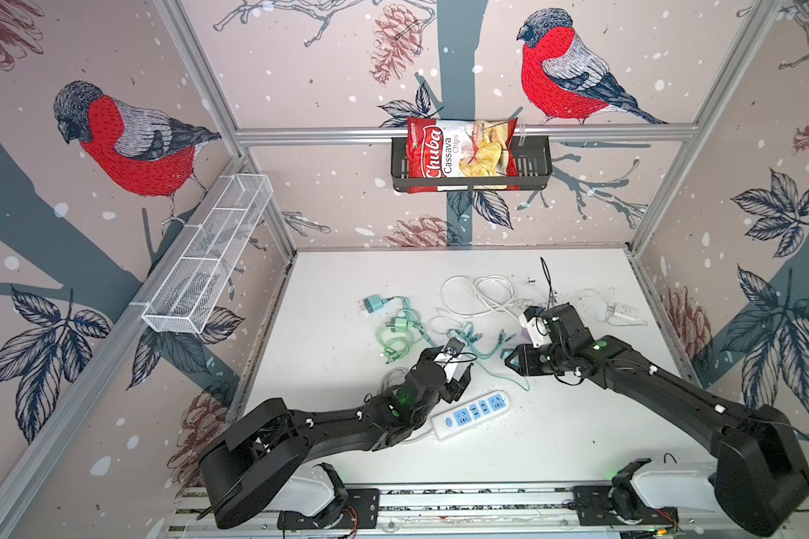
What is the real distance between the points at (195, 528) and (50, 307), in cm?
51.3
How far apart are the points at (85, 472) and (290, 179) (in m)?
0.801
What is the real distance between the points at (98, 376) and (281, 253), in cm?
75.4
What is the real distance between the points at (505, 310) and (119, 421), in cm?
87.4
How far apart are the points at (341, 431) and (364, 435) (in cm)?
5.9
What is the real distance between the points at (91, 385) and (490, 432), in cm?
73.3
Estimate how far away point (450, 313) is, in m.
1.065
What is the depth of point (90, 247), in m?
0.595
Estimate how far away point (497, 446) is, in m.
0.830
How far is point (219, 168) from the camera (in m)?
0.936
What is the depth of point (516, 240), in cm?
127.4
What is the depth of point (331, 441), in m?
0.512
